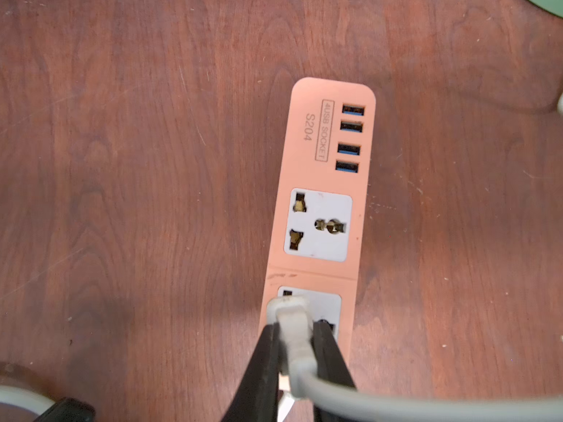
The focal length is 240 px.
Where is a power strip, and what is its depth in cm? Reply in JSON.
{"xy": [325, 166], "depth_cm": 15.1}
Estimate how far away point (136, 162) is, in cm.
17.9
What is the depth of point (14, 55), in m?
0.19
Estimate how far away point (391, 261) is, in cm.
16.7
